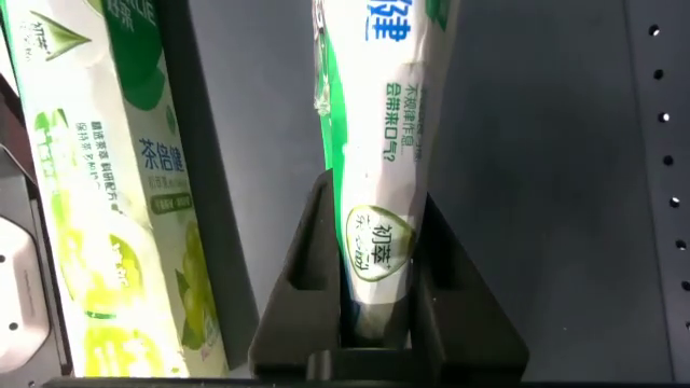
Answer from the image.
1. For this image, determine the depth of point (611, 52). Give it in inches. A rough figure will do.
7 inches.
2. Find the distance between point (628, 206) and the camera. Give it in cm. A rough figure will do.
19 centimeters.
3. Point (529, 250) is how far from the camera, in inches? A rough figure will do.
7 inches.
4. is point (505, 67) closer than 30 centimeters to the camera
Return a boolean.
True
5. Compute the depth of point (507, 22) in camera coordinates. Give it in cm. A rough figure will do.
17 centimeters.
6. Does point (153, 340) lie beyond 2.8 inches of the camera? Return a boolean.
True
